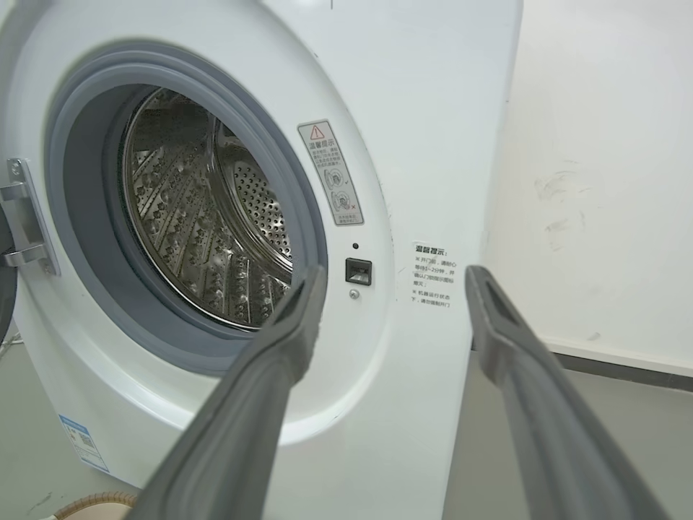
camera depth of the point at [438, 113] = 0.214 meters
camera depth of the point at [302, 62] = 0.250 meters
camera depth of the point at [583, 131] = 0.671 meters
